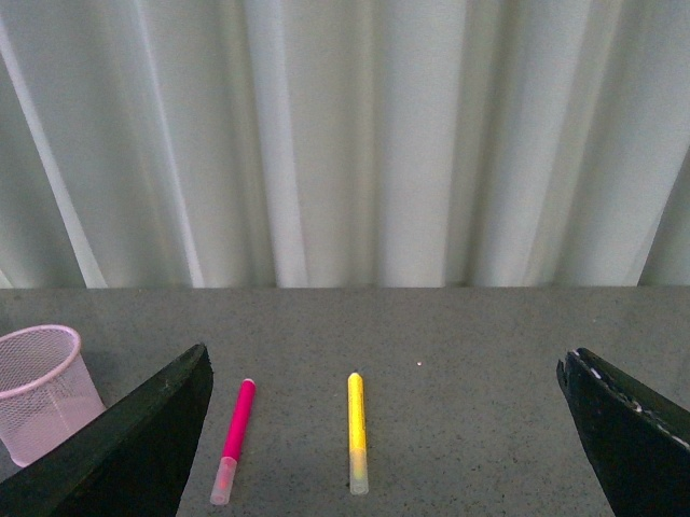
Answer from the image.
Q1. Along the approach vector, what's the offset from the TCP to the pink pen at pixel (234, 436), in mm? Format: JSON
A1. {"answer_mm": 188}

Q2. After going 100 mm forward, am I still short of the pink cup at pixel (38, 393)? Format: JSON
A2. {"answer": true}

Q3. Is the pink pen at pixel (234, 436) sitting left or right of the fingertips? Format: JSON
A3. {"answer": "left"}

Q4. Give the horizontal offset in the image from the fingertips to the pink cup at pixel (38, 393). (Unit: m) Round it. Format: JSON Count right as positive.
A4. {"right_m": -0.25}

